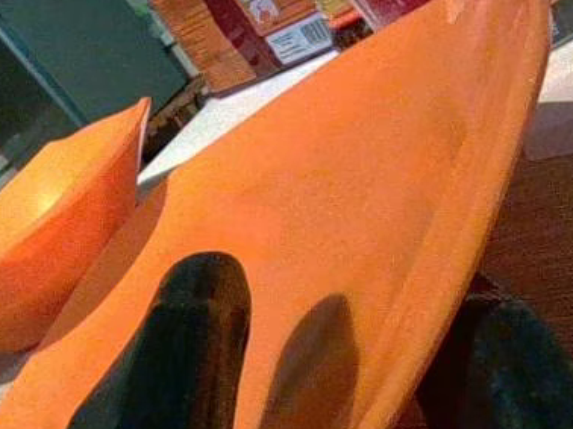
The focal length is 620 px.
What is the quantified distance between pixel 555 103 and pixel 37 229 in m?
0.19

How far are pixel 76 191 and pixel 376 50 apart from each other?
127 millimetres

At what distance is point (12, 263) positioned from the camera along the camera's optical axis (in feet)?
0.77

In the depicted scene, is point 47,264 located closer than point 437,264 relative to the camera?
No

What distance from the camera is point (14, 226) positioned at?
36.0 cm

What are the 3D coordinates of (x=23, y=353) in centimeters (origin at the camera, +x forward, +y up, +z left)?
(28.2, -6.5, 12.3)

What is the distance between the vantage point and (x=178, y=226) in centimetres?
26.3

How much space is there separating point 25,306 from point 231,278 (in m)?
0.19

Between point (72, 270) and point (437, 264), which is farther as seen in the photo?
point (72, 270)

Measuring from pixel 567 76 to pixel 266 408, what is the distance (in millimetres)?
150

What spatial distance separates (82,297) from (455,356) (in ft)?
0.70

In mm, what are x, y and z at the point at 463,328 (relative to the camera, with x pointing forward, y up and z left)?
(76, -14, -22)

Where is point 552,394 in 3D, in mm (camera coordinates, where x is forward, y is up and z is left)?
(64, -19, -28)

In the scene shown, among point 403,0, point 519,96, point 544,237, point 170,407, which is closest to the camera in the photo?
point 170,407

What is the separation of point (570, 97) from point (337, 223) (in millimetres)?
86

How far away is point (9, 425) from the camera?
0.766 ft

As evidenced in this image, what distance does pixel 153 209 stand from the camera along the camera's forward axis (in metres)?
0.28

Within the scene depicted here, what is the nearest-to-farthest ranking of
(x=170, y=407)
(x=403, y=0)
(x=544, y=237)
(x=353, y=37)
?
1. (x=170, y=407)
2. (x=544, y=237)
3. (x=403, y=0)
4. (x=353, y=37)

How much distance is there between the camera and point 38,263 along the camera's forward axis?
24.3 centimetres

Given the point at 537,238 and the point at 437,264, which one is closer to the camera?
the point at 437,264

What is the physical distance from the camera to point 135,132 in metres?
0.27

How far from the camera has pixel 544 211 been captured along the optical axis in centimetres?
14.6

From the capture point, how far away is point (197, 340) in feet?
0.23
